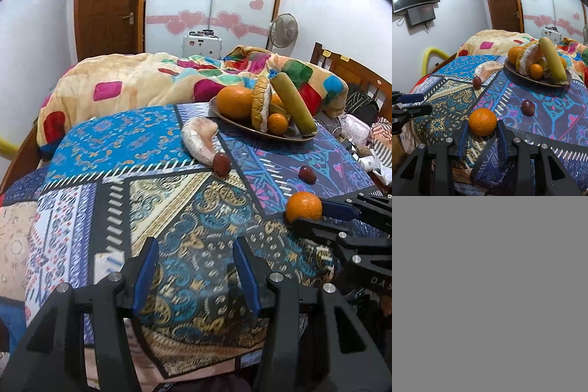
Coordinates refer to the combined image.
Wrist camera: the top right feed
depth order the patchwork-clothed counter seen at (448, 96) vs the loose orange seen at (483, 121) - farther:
patchwork-clothed counter
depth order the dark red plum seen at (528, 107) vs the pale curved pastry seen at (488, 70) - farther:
pale curved pastry
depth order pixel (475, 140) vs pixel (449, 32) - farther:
pixel (449, 32)
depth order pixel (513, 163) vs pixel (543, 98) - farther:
pixel (543, 98)
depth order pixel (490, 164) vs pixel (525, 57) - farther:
pixel (525, 57)
